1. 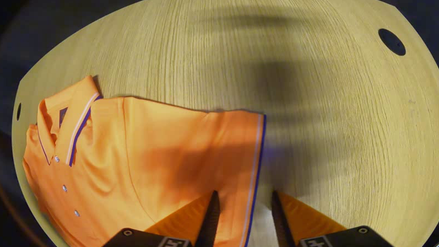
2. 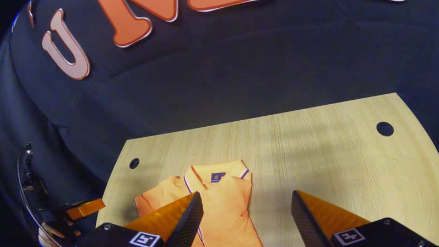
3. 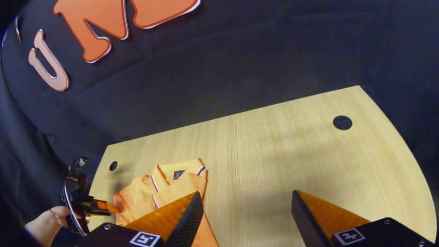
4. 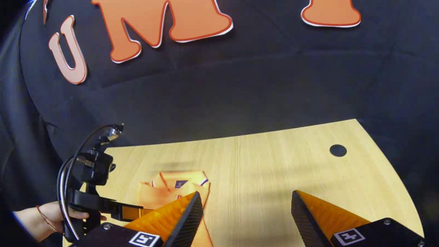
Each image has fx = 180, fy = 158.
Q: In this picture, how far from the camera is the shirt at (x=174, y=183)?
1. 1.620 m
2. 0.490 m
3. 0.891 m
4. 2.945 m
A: 2
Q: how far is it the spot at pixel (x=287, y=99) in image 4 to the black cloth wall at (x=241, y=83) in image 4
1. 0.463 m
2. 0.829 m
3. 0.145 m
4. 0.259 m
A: 3
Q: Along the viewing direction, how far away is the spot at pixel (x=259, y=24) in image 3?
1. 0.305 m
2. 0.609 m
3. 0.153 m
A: 1
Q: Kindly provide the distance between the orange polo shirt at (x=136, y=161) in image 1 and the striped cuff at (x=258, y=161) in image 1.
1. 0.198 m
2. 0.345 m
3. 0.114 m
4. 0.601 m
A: 3
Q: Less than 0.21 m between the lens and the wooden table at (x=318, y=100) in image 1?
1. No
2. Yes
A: 2
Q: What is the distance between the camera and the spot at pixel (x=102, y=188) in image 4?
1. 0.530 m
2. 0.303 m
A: 1
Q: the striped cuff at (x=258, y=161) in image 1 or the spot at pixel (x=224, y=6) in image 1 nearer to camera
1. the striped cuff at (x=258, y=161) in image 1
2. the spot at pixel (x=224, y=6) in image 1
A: 1
